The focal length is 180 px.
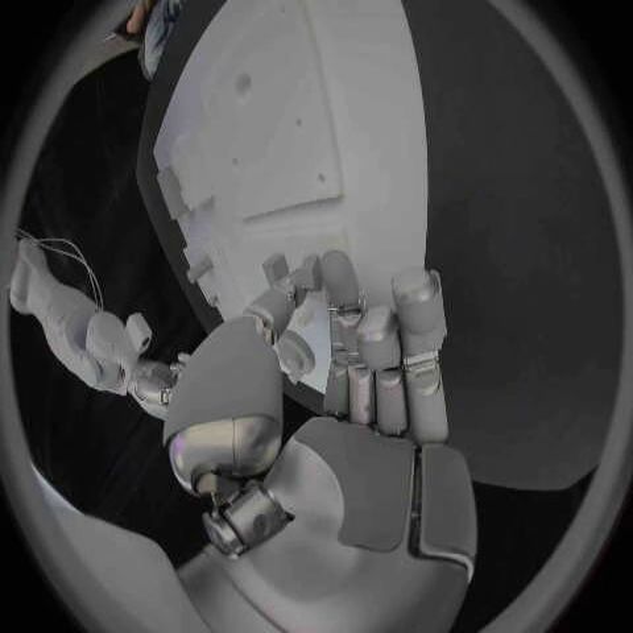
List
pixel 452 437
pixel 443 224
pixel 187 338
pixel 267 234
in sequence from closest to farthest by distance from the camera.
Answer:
pixel 443 224, pixel 267 234, pixel 452 437, pixel 187 338

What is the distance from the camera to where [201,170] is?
0.471ft

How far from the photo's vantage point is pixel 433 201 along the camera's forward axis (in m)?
0.08

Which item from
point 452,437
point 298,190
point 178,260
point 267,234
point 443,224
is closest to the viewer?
point 443,224

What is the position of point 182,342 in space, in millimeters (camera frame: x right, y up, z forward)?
(-887, -125, 988)

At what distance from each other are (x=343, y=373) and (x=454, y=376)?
121 mm

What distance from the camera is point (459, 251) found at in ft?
0.29

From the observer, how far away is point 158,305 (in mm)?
789

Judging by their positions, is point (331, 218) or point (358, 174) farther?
point (331, 218)

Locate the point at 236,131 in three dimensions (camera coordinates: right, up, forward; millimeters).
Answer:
(-66, 123, 106)

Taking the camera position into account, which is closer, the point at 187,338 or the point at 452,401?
the point at 452,401

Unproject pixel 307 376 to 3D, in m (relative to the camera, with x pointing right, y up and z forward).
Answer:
(-0.016, -0.073, 0.277)

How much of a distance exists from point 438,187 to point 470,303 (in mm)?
69

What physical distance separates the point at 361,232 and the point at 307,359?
0.14 m

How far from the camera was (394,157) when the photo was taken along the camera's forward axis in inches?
3.18

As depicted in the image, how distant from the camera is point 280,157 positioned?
0.10 m

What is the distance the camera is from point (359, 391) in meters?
0.09

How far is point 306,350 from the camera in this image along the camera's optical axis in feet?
0.72

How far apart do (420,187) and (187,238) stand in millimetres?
339

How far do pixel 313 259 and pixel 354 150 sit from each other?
65mm

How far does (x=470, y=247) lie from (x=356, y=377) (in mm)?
97

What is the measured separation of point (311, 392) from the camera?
0.33 metres

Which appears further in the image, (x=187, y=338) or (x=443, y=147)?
(x=187, y=338)
